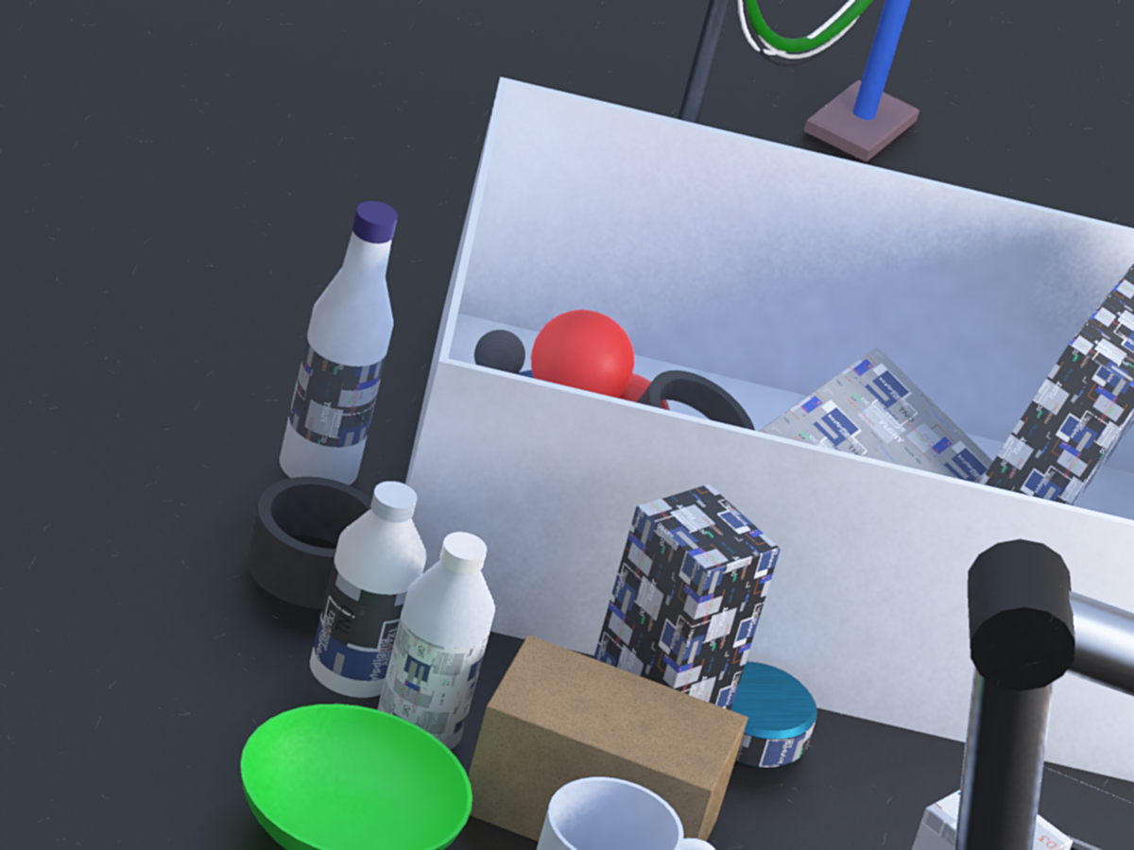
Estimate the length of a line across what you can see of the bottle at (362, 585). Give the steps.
Real size: about 5.4 cm
Opposite edges: (330, 578), (404, 596)
Size in pixels = sqrt((404 - 330)^2 + (596 - 578)^2) = 76 px
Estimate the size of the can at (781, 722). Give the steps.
Real size: about 5.9 cm
Opposite edges: (732, 707), (811, 732)
Size in pixels = sqrt((811 - 732)^2 + (732 - 707)^2) = 83 px
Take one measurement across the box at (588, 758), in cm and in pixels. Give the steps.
Real size: about 17.3 cm
Opposite edges: (484, 719), (719, 808)
Size in pixels = sqrt((719 - 484)^2 + (808 - 719)^2) = 251 px
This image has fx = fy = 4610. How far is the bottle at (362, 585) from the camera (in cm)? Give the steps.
Depth = focal length * real size / size in pixels = 4610 * 5.4 / 76 = 327.6 cm
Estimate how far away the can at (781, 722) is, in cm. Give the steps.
Depth = focal length * real size / size in pixels = 4610 * 5.9 / 83 = 327.7 cm
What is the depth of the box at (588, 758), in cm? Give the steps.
Depth = focal length * real size / size in pixels = 4610 * 17.3 / 251 = 317.7 cm
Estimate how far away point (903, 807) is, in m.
3.284
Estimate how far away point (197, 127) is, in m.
3.811
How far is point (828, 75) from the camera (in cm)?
410.6
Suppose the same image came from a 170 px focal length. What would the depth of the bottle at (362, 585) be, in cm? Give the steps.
Depth = focal length * real size / size in pixels = 170 * 5.4 / 76 = 12.1 cm
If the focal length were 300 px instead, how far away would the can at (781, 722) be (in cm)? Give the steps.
Depth = focal length * real size / size in pixels = 300 * 5.9 / 83 = 21.3 cm
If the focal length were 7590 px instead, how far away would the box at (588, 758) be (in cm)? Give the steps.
Depth = focal length * real size / size in pixels = 7590 * 17.3 / 251 = 523.1 cm
